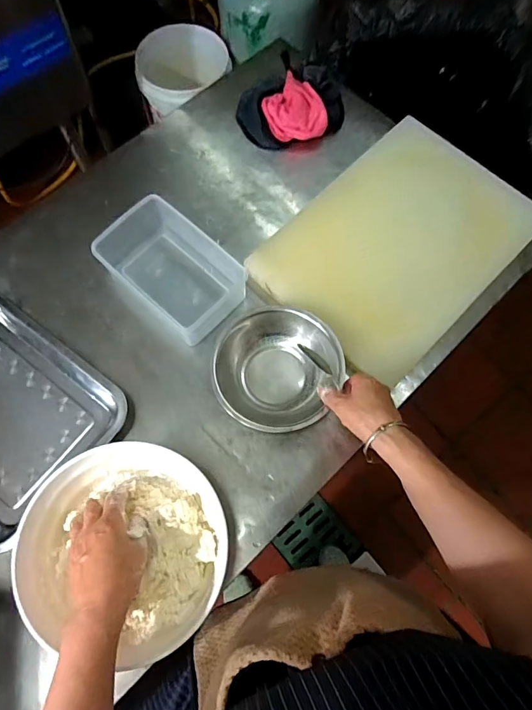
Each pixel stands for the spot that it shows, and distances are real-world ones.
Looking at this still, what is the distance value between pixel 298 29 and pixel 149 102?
516 millimetres

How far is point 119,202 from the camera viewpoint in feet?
2.23

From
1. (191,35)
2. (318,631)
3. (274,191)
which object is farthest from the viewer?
(191,35)

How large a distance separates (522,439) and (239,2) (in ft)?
5.42

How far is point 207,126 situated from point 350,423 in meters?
0.56

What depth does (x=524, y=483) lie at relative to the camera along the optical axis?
141.5cm

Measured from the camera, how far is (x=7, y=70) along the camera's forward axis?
1.09m

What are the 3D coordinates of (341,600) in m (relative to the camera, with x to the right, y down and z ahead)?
(0.074, 0.241, 0.403)

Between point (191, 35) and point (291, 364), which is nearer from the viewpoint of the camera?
point (291, 364)

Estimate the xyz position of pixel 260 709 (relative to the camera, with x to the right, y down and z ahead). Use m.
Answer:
(-0.005, 0.305, 0.347)

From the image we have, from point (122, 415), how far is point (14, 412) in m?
0.16

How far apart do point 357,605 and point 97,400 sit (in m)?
0.40

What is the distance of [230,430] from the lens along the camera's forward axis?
55.7cm

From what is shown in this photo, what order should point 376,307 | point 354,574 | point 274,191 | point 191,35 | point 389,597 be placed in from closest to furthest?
point 389,597 → point 354,574 → point 376,307 → point 274,191 → point 191,35

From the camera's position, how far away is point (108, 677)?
334 millimetres

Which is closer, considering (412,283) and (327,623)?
(327,623)

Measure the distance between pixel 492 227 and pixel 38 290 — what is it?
661mm

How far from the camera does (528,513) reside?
1.40 m

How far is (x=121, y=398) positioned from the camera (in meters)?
0.53

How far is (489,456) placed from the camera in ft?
4.97

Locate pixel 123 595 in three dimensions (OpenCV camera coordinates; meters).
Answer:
(-0.130, 0.220, 0.375)

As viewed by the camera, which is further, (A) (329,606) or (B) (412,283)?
(B) (412,283)

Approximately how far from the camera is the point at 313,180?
0.69 metres
